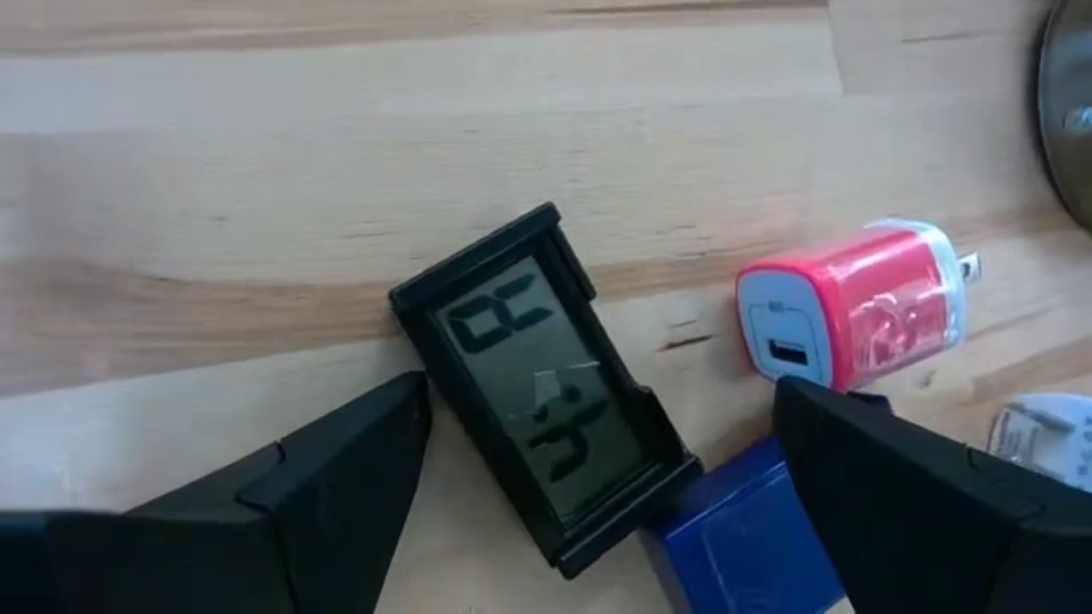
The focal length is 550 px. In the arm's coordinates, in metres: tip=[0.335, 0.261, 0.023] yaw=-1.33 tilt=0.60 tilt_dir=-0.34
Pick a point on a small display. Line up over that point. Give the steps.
Small display: pixel (546, 410)
Spot straight below the gripper: (600, 407)
Gap right in the picture ≈ -0.013 m
Gap up in the picture ≈ -0.001 m
Picture right, in the arm's axes = (cos(yaw), sin(yaw)) = (cos(-1.33), sin(-1.33)) = (0.238, -0.971)
Picture up, in the arm's axes = (-sin(yaw), cos(yaw)) = (0.971, 0.238)
Move = gap right × picture right + gap up × picture up = -0.013 × (0.238, -0.971) + (-0.001) × (0.971, 0.238) = (-0.004, 0.012) m
New position = tip + move = (0.335, 0.261) + (-0.004, 0.012) = (0.331, 0.273) m
Length of the move = √((-0.004)² + 0.012²) = 0.013 m
Already lined up (within 0.02 m)? 0.013 < 0.02, so yes
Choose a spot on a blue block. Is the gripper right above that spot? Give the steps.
Blue block: pixel (749, 529)
Spot straight below the gripper: (600, 407)
Gap right in the picture ≈ 0.026 m
Gap up in the picture ≈ -0.024 m
Picture right, in the arm's axes = (cos(yaw), sin(yaw)) = (cos(-1.33), sin(-1.33)) = (0.238, -0.971)
Picture up, in the arm's axes = (-sin(yaw), cos(yaw)) = (0.971, 0.238)
Move = gap right × picture right + gap up × picture up = 0.026 × (0.238, -0.971) + (-0.024) × (0.971, 0.238) = (-0.017, -0.031) m
New position = tip + move = (0.335, 0.261) + (-0.017, -0.031) = (0.318, 0.230) m
Length of the move = √((-0.017)² + (-0.031)²) = 0.035 m
Lined up (within 0.02 m)? 0.035 ≥ 0.02, so no
